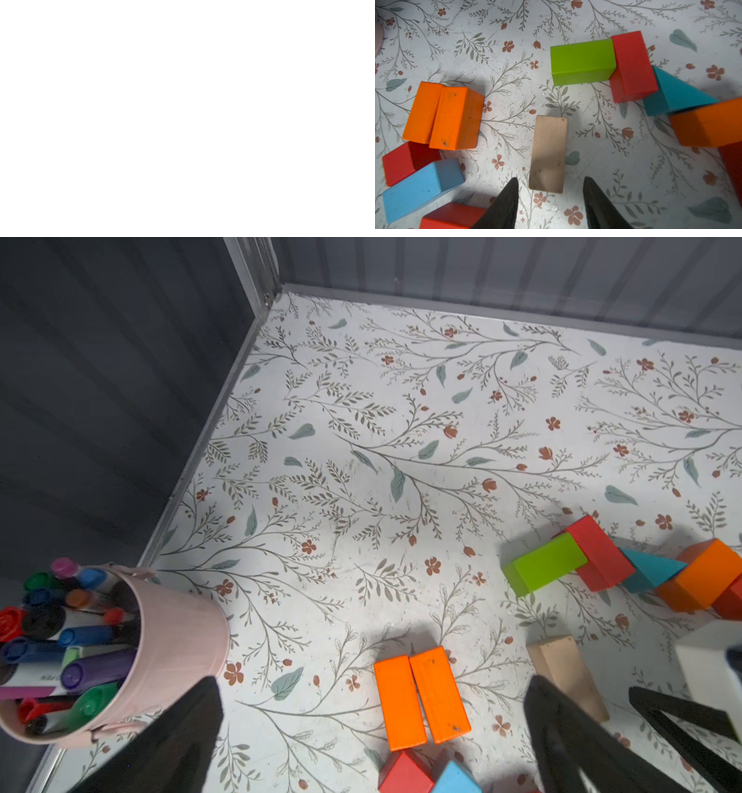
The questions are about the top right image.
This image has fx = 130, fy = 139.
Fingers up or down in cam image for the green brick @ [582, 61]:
up
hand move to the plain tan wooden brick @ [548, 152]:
left by 0.004 meters, then up by 0.009 meters, then forward by 0.022 meters
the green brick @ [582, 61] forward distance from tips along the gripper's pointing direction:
0.067 meters
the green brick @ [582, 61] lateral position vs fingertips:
right by 0.027 meters
